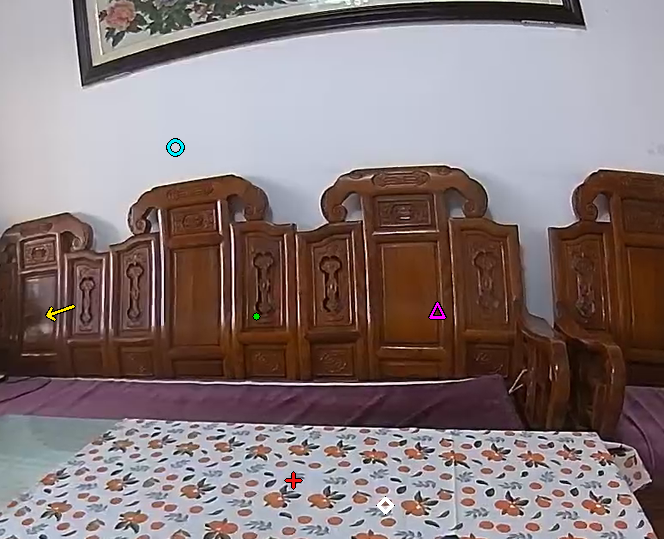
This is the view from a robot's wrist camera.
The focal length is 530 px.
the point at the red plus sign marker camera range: 79 centimetres
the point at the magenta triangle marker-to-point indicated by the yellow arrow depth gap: 29 centimetres
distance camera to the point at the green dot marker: 171 centimetres
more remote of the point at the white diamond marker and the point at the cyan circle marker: the point at the cyan circle marker
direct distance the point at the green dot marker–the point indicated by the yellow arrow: 90 centimetres
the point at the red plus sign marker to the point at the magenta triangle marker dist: 93 centimetres
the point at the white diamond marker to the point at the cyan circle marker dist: 150 centimetres
